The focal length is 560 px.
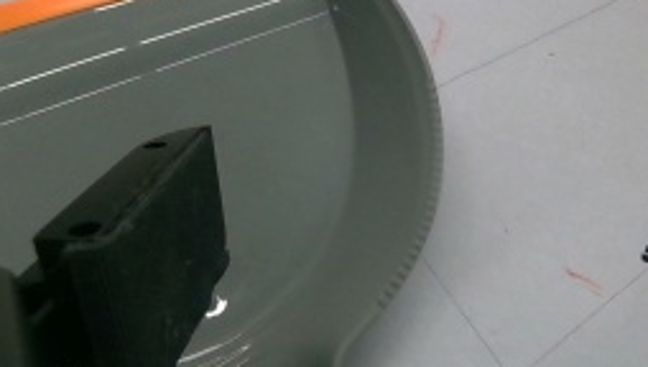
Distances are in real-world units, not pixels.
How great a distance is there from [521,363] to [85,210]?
12.5cm

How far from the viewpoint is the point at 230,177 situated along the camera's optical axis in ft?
0.561

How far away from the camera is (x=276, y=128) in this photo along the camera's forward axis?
180 millimetres

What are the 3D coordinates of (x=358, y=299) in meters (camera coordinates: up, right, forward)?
(-0.033, 0.010, 0.156)

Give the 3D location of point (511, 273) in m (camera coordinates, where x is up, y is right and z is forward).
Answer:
(-0.028, 0.058, 0.164)

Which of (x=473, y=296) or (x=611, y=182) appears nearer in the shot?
(x=473, y=296)

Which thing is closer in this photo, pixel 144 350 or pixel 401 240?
pixel 144 350

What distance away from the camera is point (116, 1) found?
19.7 cm

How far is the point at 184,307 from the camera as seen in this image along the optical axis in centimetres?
8.8

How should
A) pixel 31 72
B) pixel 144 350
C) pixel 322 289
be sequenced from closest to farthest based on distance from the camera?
pixel 144 350, pixel 322 289, pixel 31 72

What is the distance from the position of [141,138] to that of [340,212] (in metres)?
0.062

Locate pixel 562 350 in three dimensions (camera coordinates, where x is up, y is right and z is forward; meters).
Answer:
(-0.050, 0.070, 0.154)

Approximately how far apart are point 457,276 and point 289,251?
5.1 centimetres

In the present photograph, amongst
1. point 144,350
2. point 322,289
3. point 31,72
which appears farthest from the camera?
point 31,72

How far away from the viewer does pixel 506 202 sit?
17.5cm

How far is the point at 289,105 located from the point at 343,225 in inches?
1.76

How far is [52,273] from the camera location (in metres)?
0.072

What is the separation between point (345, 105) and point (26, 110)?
3.67 inches

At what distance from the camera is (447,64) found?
0.652 feet

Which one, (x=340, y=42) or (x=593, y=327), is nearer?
(x=593, y=327)

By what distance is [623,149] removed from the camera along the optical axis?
18.9cm

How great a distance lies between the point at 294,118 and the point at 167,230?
0.104m

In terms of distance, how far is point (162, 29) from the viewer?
19.3 centimetres
